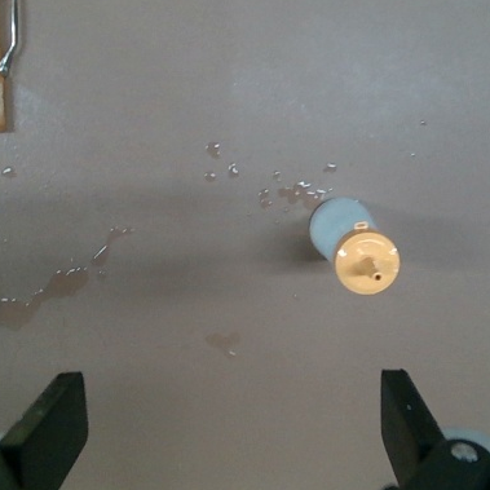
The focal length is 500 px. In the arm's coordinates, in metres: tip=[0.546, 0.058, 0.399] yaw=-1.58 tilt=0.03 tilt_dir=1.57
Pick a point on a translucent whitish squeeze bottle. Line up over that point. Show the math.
Translucent whitish squeeze bottle: at (363, 256)
Spot straight below the gripper: (264, 205)
Gap right in the picture ≈ 0.085 m
Gap up in the picture ≈ -0.021 m
Picture right, in the arm's axes = (cos(yaw), sin(yaw)) = (cos(-1.58), sin(-1.58)) = (-0.009, -1.000)
Picture up, in the arm's axes = (-sin(yaw), cos(yaw)) = (1.000, -0.009)
Move = gap right * picture right + gap up * picture up = 0.085 * (-0.009, -1.000) + (-0.021) * (1.000, -0.009) = (-0.022, -0.085) m
New position = tip + move = (0.546, 0.058) + (-0.022, -0.085) = (0.524, -0.027) m
Length of the move = sqrt((-0.022)^2 + (-0.085)^2) = 0.088 m
Lined up to begin with (within 0.02 m)? 0.088 >= 0.02, so no
